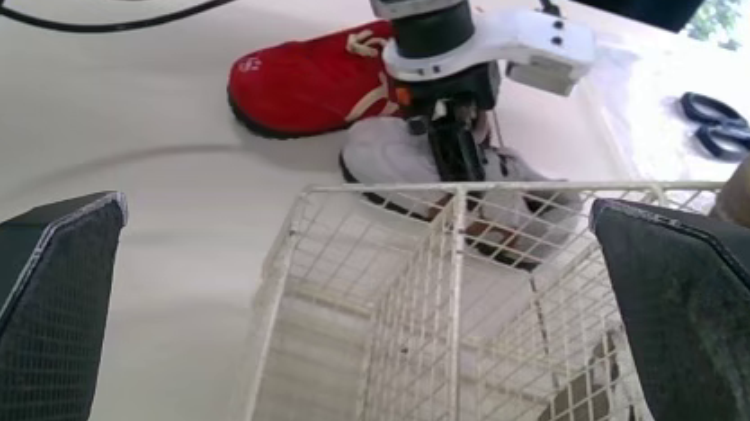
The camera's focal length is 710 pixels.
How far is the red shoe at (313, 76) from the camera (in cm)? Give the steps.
Actual size ≈ 5.9 cm
Opposite edges: (305, 42), (327, 131)
Size in pixels = √((327 - 305)² + (131 - 42)²) = 92 px
Distance from the camera = focal length × actual size / size in pixels = 710 × 5.9 / 92 = 45.5 cm
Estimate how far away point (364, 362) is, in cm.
37.0
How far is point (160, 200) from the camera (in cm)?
40.0
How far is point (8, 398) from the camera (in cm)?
6.4
